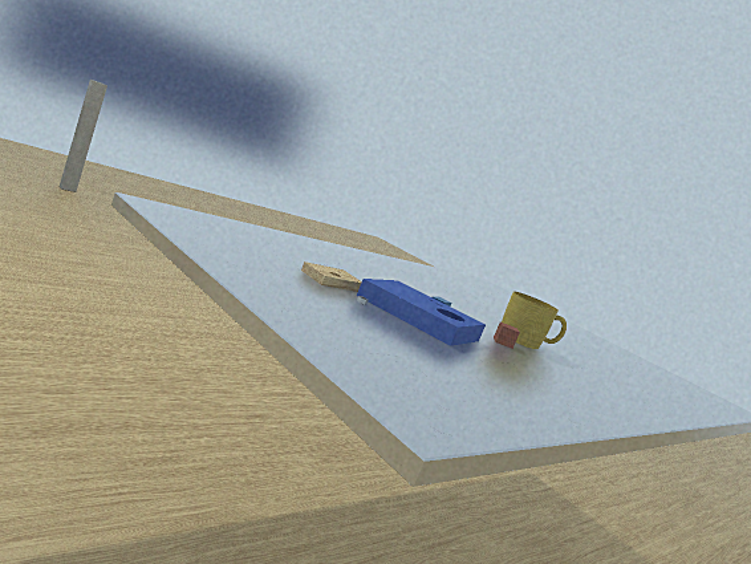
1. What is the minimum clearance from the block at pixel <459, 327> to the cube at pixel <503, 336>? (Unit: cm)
6.0
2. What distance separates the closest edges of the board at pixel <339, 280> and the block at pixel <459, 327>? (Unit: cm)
1.4
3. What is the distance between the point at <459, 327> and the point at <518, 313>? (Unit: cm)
25.8
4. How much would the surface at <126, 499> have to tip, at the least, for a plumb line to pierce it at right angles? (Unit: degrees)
0
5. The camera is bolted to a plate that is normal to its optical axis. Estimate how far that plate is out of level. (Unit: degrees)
79
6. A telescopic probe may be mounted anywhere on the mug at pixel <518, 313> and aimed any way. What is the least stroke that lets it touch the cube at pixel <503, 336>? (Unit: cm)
3.4
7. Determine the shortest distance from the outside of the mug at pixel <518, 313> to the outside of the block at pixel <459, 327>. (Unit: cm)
14.0
